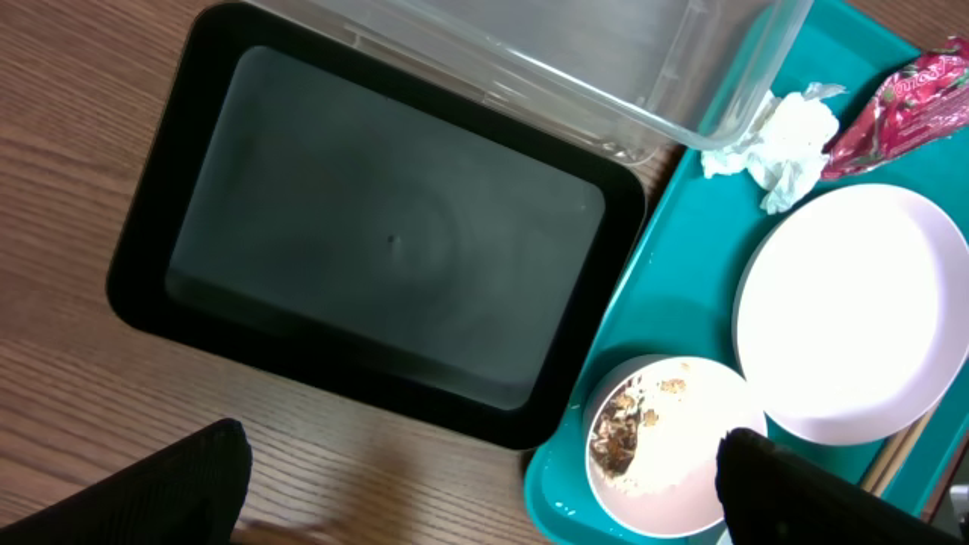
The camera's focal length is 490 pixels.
If the robot kept only the right half of the image, would the round white plate near (853, 312) still be visible? Answer: Yes.
After mirroring the image left-to-right, is the tissue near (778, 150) on the right or left side? Answer: Left.
